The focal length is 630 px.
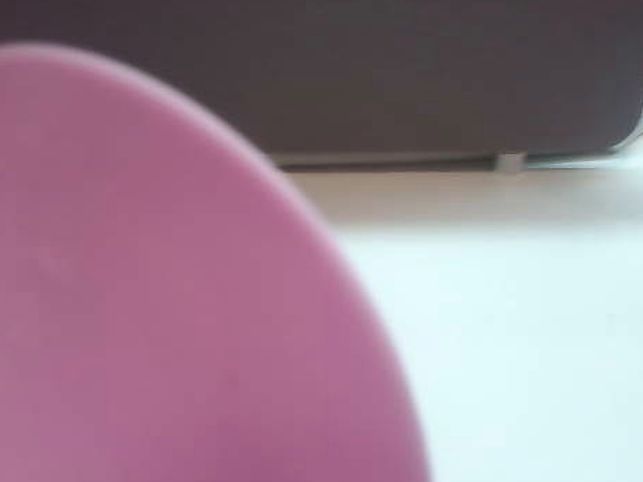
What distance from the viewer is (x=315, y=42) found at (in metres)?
0.496

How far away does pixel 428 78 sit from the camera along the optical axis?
1.680ft

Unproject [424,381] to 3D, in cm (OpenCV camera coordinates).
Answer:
(5.4, 7.4, 33.2)

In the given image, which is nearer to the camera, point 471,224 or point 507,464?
point 507,464

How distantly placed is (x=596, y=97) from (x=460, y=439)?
352mm

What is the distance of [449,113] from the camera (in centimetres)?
52.9

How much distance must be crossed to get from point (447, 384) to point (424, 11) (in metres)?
0.295

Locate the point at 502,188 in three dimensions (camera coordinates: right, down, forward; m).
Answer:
(0.155, -0.045, 0.534)

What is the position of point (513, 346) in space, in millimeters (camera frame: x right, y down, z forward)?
(109, 60, 354)

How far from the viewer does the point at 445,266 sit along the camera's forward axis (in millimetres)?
430

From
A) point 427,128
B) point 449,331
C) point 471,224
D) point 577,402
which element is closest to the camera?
point 577,402

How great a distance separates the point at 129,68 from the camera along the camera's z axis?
474mm

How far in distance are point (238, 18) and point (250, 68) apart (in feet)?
0.128

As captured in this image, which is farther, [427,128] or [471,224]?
[427,128]

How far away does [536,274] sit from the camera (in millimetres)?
416

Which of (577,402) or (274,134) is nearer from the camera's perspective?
(577,402)

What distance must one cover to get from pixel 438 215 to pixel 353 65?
138 mm

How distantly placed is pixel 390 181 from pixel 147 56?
0.725ft

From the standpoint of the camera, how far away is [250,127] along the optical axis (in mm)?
537

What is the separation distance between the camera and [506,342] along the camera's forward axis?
14.03 inches

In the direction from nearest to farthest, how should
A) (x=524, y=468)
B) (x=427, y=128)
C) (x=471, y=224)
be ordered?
(x=524, y=468) < (x=471, y=224) < (x=427, y=128)

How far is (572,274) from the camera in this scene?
414 mm

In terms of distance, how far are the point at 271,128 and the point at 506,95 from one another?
0.198m
